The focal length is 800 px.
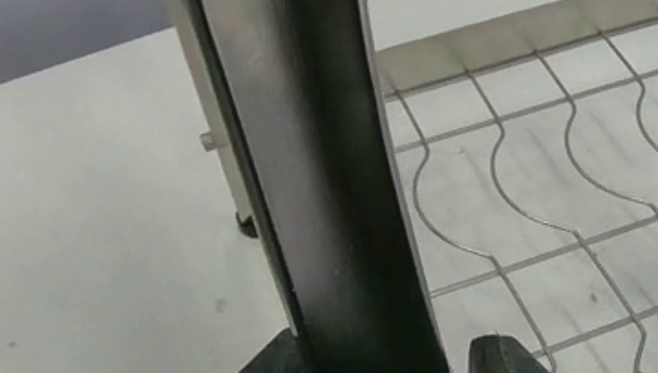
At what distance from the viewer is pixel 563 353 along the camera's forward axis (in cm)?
33.8

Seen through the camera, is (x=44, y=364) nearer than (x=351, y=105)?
No

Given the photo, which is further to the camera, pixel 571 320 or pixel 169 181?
pixel 169 181

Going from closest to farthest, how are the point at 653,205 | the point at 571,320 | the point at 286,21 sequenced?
the point at 286,21 < the point at 571,320 < the point at 653,205

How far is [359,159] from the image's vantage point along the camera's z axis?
0.10 meters

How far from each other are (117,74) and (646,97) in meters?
0.32

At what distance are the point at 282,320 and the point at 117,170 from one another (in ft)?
0.47

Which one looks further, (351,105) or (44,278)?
(44,278)

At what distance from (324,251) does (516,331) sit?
0.26 metres

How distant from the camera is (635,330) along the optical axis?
341 mm

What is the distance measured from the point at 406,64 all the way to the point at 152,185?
15.1 centimetres

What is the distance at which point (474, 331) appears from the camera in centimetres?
35.1

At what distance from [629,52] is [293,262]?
42.0cm

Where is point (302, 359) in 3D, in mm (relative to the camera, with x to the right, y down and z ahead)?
(-4, 27, 124)

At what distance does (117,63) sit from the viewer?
521 millimetres

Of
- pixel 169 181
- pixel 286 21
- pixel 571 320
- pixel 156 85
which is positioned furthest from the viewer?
pixel 156 85

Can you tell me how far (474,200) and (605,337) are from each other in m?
0.10

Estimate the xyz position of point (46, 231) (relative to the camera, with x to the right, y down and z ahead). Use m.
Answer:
(-0.145, 0.024, 0.428)

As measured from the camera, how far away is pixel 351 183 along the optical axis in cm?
10.2

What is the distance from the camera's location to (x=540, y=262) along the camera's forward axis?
0.37 m

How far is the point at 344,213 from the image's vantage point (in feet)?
0.34

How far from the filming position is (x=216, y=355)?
1.186 feet

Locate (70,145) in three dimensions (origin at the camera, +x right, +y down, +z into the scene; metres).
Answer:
(-0.145, -0.022, 0.471)
